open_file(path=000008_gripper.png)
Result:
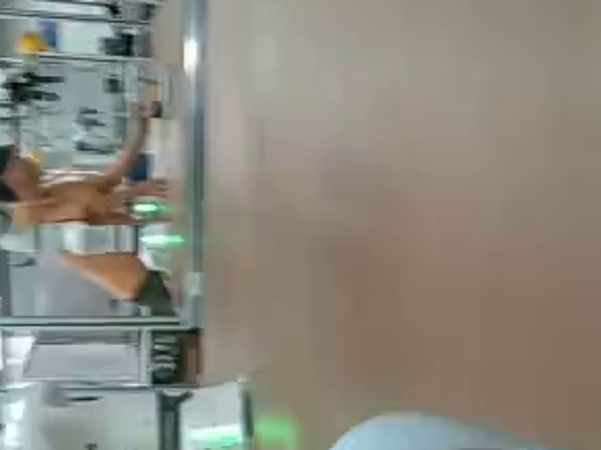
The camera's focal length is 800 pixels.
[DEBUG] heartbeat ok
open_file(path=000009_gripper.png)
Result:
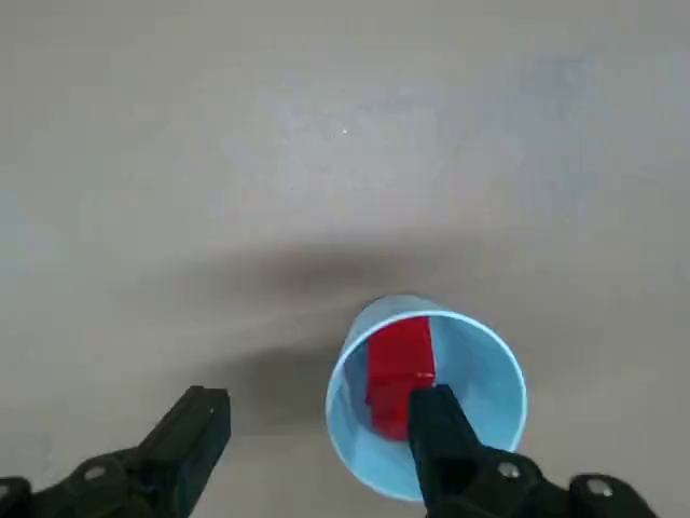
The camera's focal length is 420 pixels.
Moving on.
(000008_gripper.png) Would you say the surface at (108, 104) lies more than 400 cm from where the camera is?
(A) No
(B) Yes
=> (B)
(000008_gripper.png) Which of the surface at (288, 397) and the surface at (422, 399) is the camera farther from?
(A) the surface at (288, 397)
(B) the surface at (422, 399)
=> (A)
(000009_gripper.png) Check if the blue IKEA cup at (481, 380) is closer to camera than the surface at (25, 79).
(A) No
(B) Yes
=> (B)
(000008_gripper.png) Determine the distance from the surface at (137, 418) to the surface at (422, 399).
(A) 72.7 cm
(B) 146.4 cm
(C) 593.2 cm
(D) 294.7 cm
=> (A)
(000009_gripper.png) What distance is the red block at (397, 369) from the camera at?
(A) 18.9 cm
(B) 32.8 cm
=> (A)
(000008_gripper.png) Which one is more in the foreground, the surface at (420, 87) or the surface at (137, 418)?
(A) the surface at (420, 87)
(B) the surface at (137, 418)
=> (A)
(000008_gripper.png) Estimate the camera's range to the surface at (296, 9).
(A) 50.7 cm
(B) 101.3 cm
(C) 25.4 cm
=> (B)
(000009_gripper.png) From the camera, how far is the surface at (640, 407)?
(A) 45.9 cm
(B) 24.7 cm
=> (B)
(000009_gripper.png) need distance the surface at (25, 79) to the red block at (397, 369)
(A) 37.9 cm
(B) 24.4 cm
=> (B)
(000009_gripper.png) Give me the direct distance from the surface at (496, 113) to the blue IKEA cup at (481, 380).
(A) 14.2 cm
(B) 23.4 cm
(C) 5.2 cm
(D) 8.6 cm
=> (A)
